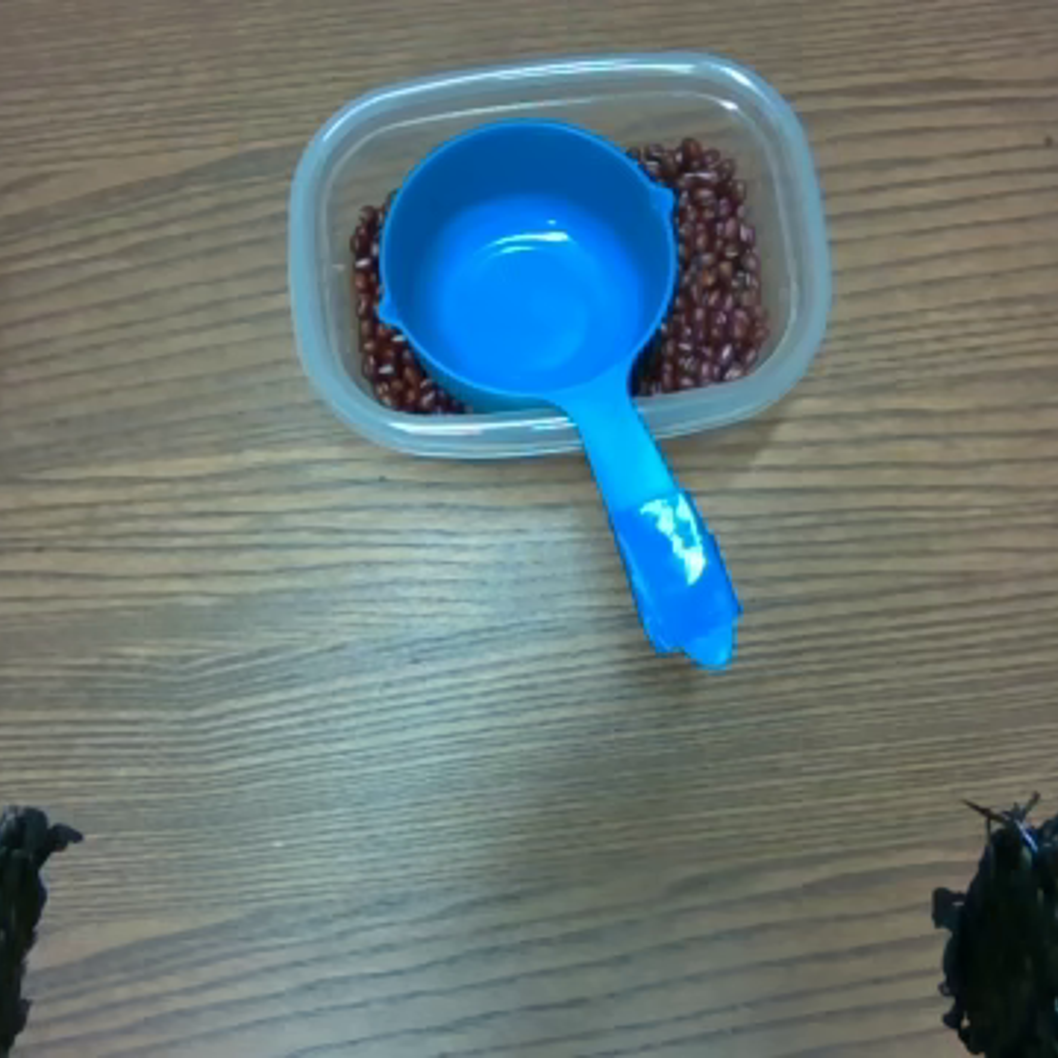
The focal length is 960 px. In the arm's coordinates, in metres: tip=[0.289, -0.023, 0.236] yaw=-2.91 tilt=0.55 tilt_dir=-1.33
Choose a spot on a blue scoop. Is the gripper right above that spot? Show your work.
Blue scoop: at (530, 239)
Going straight down, the gripper lands at: (519, 704)
Gap right in the image ≈ 0.003 m
Gap up in the image ≈ 0.158 m
Image right, in the arm's axes = (cos(yaw), sin(yaw)) = (cos(-2.91), sin(-2.91)) = (-0.973, -0.230)
Image up, in the arm's axes = (-sin(yaw), cos(yaw)) = (0.230, -0.973)
Move = gap right × image right + gap up × image up = 0.003 × (-0.973, -0.230) + 0.158 × (0.230, -0.973) = (0.033, -0.154) m
Goal = tip + move = (0.289, -0.023) + (0.033, -0.154) = (0.322, -0.177) m
Length of the move = √(0.033² + (-0.154)²) = 0.157 m
Lined up (within 0.02 m)? 0.157 ≥ 0.02, so no
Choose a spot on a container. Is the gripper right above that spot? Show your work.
Container: at (642, 98)
Going straight down, the gripper lands at: (519, 704)
Gap right in the image ≈ 0.038 m
Gap up in the image ≈ 0.192 m
Image right, in the arm's axes = (cos(yaw), sin(yaw)) = (cos(-2.91), sin(-2.91)) = (-0.973, -0.230)
Image up, in the arm's axes = (-sin(yaw), cos(yaw)) = (0.230, -0.973)
Move = gap right × image right + gap up × image up = 0.038 × (-0.973, -0.230) + 0.192 × (0.230, -0.973) = (0.007, -0.196) m
Goal = tip + move = (0.289, -0.023) + (0.007, -0.196) = (0.296, -0.219) m
Length of the move = √(0.007² + (-0.196)²) = 0.196 m
Lined up (within 0.02 m)? 0.196 ≥ 0.02, so no
